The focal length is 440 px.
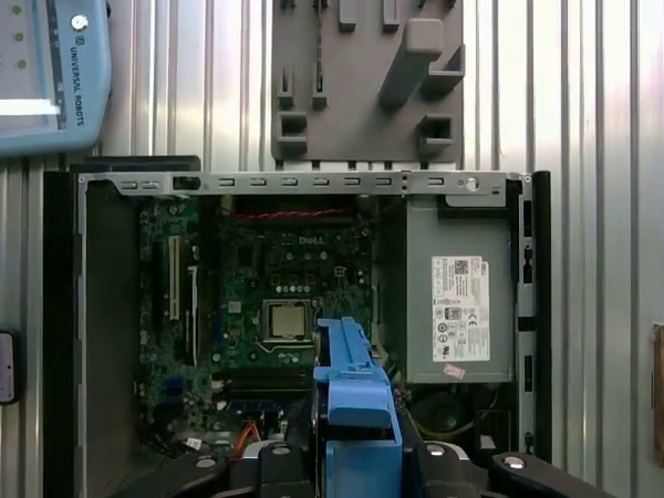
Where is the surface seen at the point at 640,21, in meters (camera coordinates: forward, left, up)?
(0.496, -0.348, 0.257)

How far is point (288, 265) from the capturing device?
459 mm

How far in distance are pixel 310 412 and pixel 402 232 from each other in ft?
0.730

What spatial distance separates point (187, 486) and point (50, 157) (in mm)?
487

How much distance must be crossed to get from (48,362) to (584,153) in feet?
1.806

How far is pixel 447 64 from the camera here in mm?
473

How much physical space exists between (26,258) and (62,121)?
0.155 metres

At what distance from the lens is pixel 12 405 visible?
18.30 inches

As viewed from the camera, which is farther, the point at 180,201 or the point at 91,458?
the point at 180,201

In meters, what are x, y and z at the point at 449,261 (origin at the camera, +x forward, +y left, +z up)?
(0.326, -0.087, -0.009)

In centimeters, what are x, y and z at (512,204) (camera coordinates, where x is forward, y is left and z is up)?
(32.0, -13.2, 3.3)

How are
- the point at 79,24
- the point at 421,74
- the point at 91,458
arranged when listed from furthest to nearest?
the point at 79,24 → the point at 421,74 → the point at 91,458

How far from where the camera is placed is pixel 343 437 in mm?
126

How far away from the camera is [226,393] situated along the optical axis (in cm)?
44.5

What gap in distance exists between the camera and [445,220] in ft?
1.070

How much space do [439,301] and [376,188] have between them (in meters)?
0.096

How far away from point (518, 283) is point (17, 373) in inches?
19.68

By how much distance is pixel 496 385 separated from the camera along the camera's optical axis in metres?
0.380

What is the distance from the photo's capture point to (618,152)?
492mm

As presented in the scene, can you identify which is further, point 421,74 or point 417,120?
point 417,120

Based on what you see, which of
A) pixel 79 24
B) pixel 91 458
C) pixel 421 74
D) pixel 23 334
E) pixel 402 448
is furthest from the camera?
pixel 23 334

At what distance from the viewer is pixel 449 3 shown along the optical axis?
47.7cm
